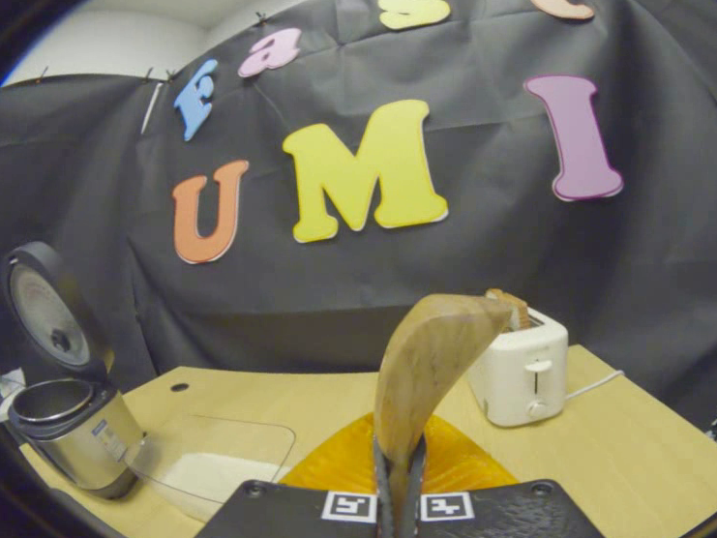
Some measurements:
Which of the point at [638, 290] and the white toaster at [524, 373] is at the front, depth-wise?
That would be the white toaster at [524, 373].
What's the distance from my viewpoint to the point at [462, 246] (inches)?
Roughly 22.1in.
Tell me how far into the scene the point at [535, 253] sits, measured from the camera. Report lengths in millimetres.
Roughly 516mm.
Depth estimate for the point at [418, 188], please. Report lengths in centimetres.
Its depth is about 58.5cm.
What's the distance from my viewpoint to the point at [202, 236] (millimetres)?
I'd estimate 829mm.
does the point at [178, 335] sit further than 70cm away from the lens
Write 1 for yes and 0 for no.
1
